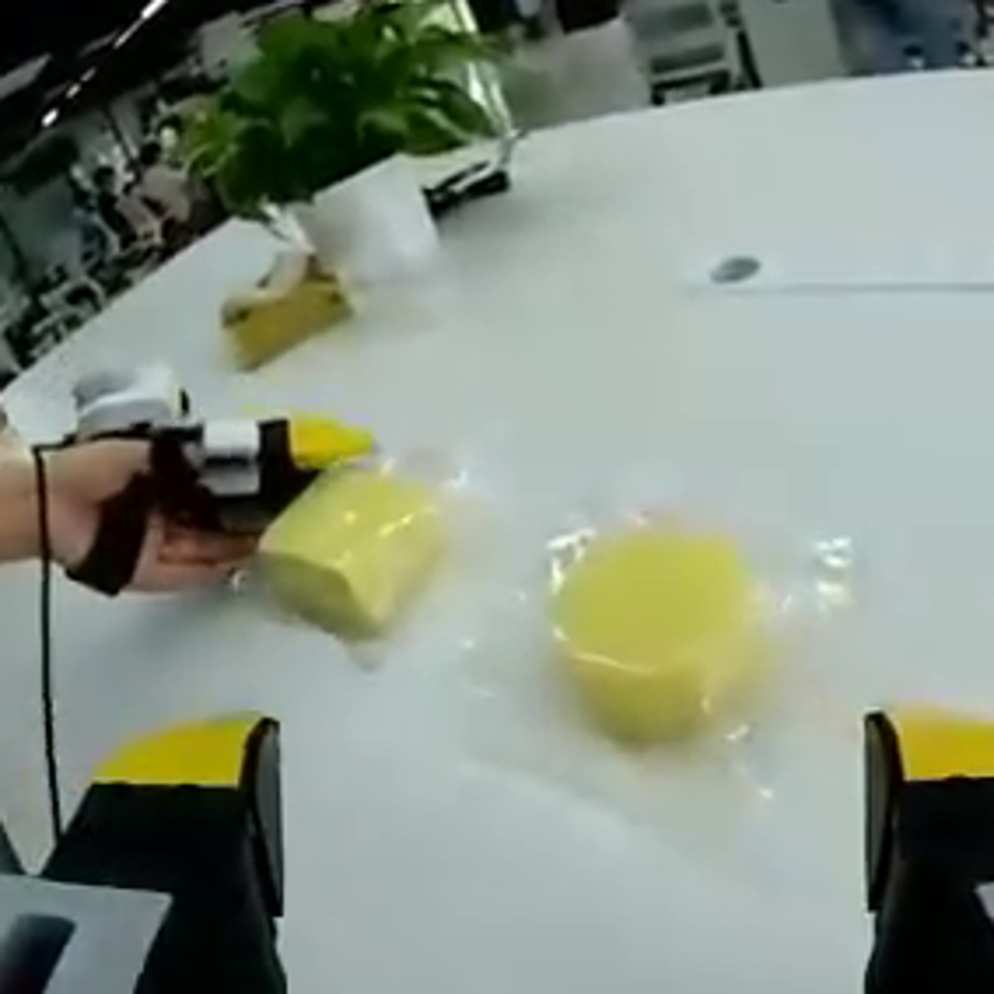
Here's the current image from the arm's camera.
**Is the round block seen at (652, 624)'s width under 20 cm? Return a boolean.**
true

